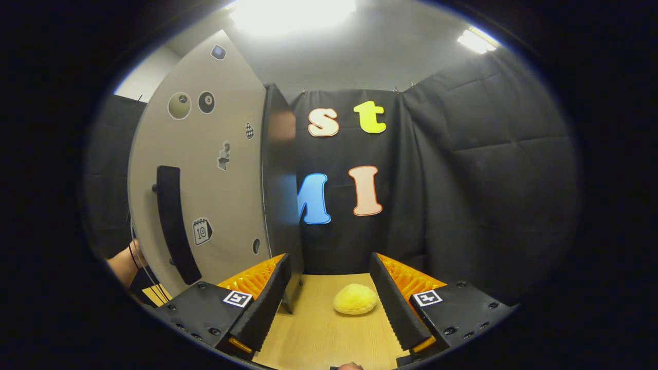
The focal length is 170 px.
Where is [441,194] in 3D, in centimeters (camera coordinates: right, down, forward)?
(54.3, 3.1, 67.7)

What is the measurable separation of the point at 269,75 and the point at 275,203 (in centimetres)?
136.7

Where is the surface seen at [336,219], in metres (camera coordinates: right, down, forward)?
(0.034, 0.180, 0.849)

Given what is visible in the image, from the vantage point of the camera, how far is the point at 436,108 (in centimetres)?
66.9

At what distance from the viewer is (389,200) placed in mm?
856

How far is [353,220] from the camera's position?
0.85 m

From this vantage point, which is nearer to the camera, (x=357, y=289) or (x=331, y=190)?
(x=357, y=289)

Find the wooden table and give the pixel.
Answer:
(313, 334)

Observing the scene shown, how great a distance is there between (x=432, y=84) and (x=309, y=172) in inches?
38.07

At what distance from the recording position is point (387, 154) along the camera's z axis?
0.89 meters

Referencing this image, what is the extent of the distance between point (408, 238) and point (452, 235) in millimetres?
257

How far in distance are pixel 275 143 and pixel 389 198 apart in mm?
668

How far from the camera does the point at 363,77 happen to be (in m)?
1.01

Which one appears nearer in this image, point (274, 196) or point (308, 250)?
point (274, 196)

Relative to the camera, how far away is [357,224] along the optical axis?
850mm

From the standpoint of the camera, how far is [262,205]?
14.96 inches

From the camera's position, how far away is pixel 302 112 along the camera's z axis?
94.9 centimetres

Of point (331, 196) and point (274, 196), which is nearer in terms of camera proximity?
point (274, 196)
